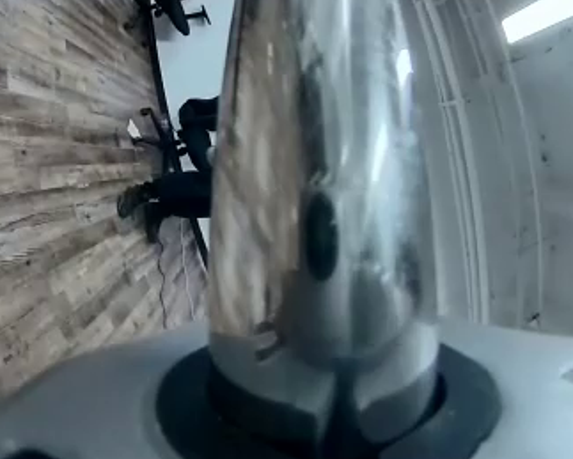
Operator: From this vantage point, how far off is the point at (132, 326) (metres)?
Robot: 1.312
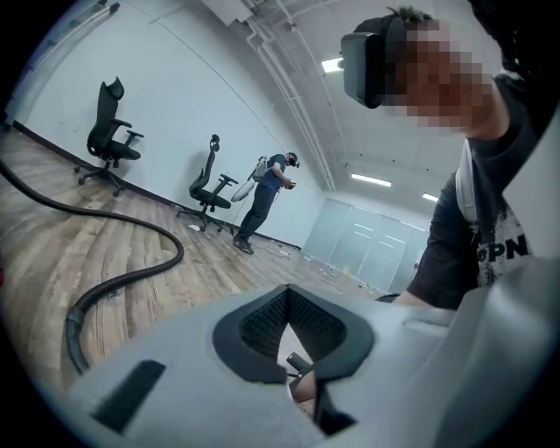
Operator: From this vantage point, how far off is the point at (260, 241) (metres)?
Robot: 2.742
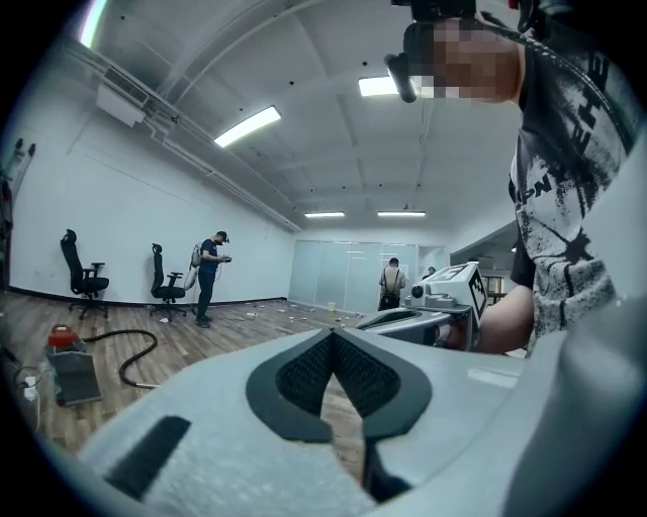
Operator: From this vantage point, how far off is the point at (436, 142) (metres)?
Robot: 2.125
